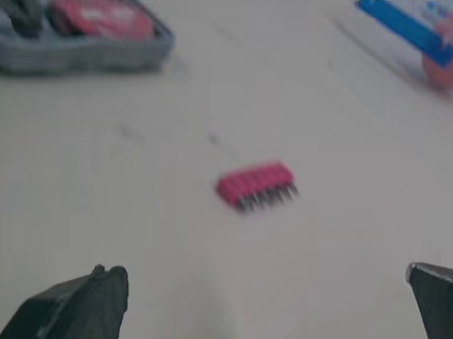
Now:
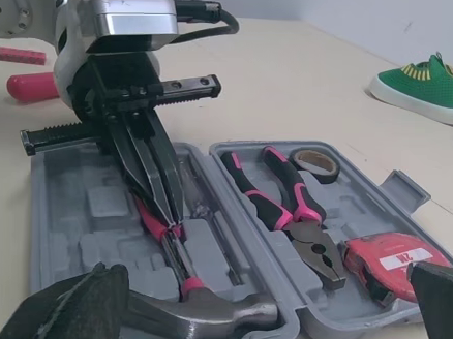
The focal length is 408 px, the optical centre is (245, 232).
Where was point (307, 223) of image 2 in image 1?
out of view
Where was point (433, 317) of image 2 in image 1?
on the gripper
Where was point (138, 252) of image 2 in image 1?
out of view
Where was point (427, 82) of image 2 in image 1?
out of view
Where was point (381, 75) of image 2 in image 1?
out of view
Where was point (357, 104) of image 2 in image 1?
out of view
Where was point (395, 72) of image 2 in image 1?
out of view
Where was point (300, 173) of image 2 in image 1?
out of view
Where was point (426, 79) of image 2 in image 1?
out of view
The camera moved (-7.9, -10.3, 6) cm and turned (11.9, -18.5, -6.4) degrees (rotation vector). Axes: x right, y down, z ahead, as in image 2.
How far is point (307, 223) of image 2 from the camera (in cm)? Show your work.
Same point in image 1: out of view, so can't triangulate
Estimated depth ≈ 25.8 cm
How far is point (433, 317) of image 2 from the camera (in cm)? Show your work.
Same point in image 1: it moves with the camera, so can't triangulate
Estimated depth ≈ 8.9 cm
